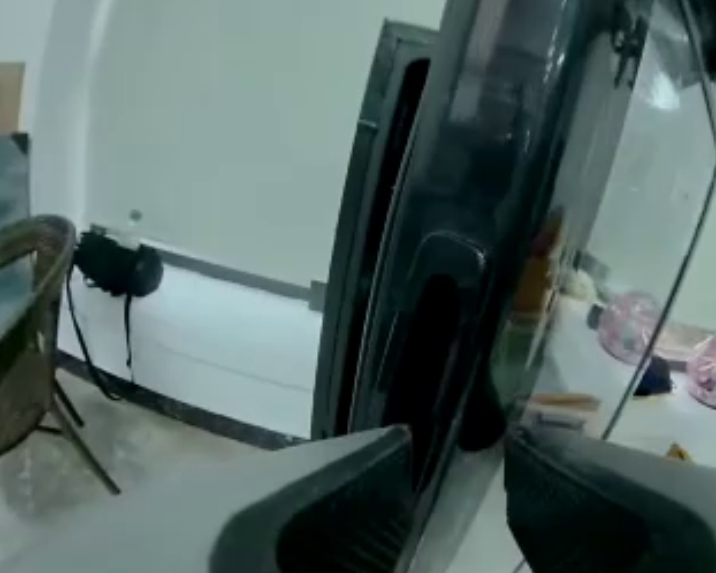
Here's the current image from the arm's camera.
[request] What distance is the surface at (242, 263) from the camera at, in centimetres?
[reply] 113.8 centimeters.
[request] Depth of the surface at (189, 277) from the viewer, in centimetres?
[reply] 121.2 centimeters.
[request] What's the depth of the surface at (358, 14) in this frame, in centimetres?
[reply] 78.1 centimeters.
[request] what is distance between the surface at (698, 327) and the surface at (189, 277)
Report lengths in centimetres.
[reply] 180.9 centimeters.
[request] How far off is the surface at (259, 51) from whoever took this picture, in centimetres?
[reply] 87.0 centimeters.
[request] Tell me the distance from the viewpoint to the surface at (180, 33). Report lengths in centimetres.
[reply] 88.7 centimeters.
